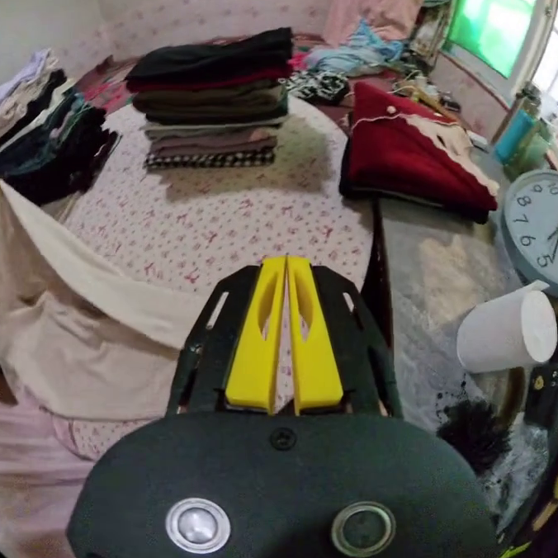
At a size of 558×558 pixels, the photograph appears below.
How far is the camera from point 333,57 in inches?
33.18

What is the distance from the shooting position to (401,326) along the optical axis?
0.347 metres

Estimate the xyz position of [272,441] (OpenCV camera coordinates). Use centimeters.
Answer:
(-0.1, 3.9, 4.8)

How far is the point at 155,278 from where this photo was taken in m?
0.429

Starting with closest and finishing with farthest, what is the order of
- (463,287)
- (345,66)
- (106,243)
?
(463,287), (106,243), (345,66)

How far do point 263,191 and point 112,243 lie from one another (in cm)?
38.6

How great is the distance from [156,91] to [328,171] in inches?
17.26

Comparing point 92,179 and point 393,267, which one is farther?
point 92,179

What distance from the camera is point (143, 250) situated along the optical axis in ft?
1.490

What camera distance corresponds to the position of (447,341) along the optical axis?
331mm

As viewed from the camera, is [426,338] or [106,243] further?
[106,243]

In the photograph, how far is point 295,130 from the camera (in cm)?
59.6

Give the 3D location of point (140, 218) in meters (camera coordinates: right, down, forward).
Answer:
(-0.336, -0.142, 0.489)

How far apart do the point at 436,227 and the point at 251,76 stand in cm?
49.1

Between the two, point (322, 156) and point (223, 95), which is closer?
point (223, 95)

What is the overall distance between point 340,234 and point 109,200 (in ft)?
2.024

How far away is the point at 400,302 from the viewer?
362 mm

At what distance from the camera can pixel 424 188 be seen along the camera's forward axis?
37.4 cm

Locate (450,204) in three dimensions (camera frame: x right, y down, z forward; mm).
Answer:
(364, -152, 394)

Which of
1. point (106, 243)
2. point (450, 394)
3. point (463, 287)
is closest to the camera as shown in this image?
point (450, 394)

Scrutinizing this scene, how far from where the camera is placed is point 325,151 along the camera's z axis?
1.819 feet

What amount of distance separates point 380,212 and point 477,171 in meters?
0.249

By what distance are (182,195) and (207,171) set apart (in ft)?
0.308
